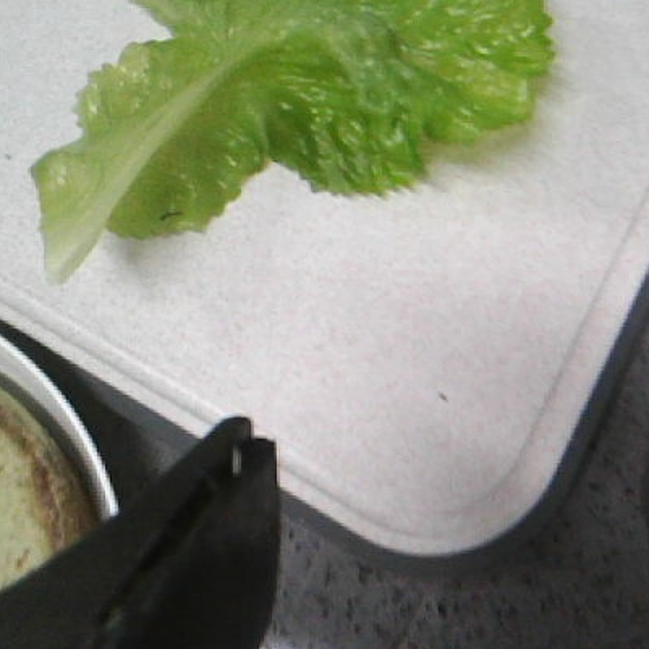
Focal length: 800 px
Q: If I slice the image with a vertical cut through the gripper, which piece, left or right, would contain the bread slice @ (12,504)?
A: left
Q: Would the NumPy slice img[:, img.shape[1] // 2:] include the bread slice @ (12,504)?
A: no
